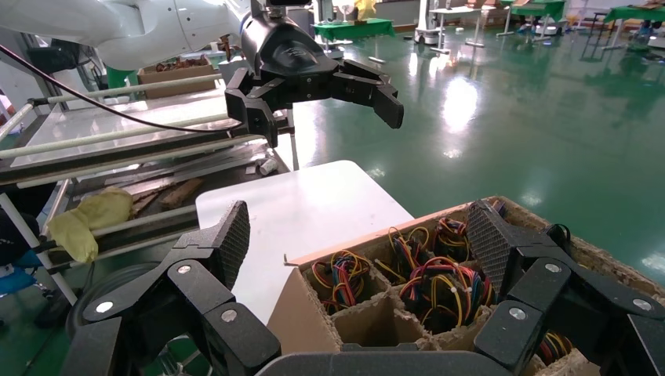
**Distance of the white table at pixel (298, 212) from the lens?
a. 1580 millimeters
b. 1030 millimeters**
b.

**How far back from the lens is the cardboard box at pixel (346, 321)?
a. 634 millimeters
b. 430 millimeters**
b.

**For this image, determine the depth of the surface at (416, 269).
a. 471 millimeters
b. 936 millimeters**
a.

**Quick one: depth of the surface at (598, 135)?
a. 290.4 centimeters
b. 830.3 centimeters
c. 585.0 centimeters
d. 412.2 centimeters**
a.

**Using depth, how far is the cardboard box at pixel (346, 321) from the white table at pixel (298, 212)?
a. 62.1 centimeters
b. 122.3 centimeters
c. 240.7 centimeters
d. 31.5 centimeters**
a.

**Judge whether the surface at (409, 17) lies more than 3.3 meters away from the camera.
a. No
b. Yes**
b.

